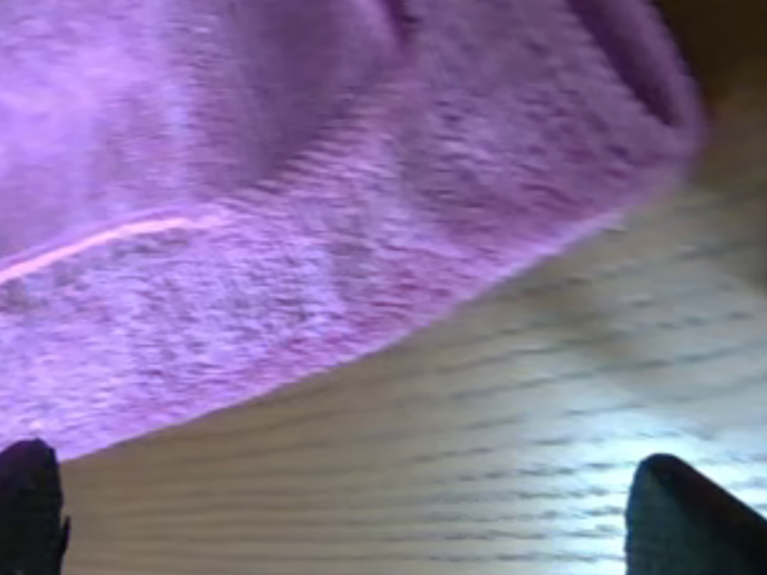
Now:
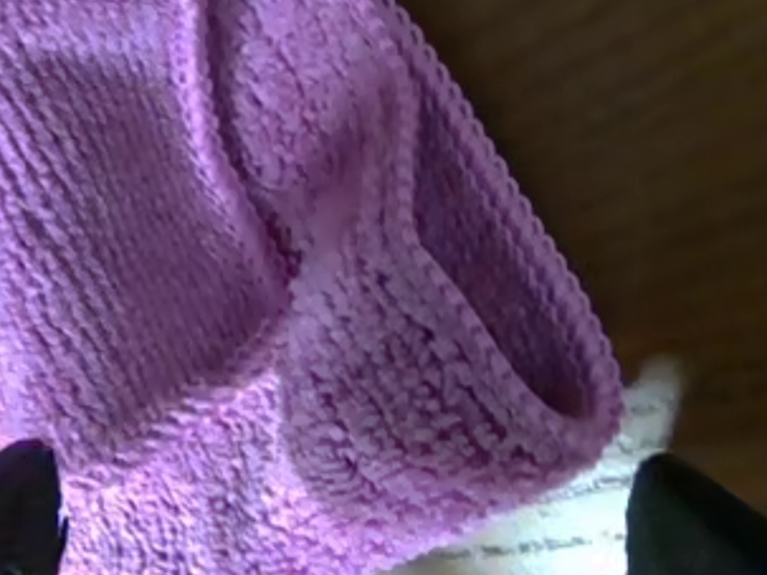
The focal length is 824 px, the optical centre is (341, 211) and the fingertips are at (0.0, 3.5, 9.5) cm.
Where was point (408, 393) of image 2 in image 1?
[523, 103]
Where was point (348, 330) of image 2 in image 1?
[469, 56]
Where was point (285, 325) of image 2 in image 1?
[405, 72]
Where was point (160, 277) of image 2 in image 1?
[298, 33]
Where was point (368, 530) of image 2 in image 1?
[480, 236]
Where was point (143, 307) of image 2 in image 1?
[283, 58]
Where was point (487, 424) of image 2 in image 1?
[591, 122]
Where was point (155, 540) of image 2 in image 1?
[276, 290]
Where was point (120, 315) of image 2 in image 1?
[266, 61]
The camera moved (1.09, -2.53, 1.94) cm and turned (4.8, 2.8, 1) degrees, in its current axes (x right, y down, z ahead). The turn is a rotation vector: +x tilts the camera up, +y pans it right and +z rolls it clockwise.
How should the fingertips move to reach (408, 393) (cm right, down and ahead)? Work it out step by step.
In image 1: (523, 103)
Lens distortion: small
With the camera's turn undone = (523, 103) rotated by (-4.8, -2.8, -1) degrees = (479, 171)
Disparity in y = 171 - 393 = -222 px
Pixels from centre = 171 - 211 = -40 px
Depth = (focal length * move down - pixels from centre * move ahead) / disparity = (824 * (-2.53) - (-40) * 1.94) / (-222) = (-2084.72 - (-77.6)) / (-222) = -2007.12 / (-222) = 9.0 cm
Right of the camera = (x - centre x) * depth / focal length = (408 - 341) * 9.0 / 824 = 0.7 cm
Down from the camera = (y - centre y) * depth / focal length = (393 - 211) * 9.0 / 824 = 2.0 cm
From the fingertips = (right, down, depth) - fingertips = (0.7, 2.0, 9.0) - (0.0, 3.5, 9.5) = (0.7, -1.5, -0.5) cm
Is that point where the fingertips would close? maybe
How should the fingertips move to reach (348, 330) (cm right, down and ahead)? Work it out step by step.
In image 1: (469, 56)
Lens distortion: small
With the camera's turn undone = (469, 56) rotated by (-4.8, -2.8, -1) degrees = (425, 125)
Disparity in y = 125 - 330 = -205 px
Pixels from centre = 125 - 211 = -86 px
Depth = (focal length * move down - pixels from centre * move ahead) / disparity = (824 * (-2.53) - (-86) * 1.94) / (-205) = (-2084.72 - (-166.84)) / (-205) = -1917.88 / (-205) = 9.4 cm
Right of the camera = (x - centre x) * depth / focal length = (348 - 341) * 9.4 / 824 = 0.1 cm
Down from the camera = (y - centre y) * depth / focal length = (330 - 211) * 9.4 / 824 = 1.4 cm
From the fingertips = (right, down, depth) - fingertips = (0.1, 1.4, 9.4) - (0.0, 3.5, 9.5) = (0.1, -2.1, -0.1) cm
Is that point where the fingertips would close? no
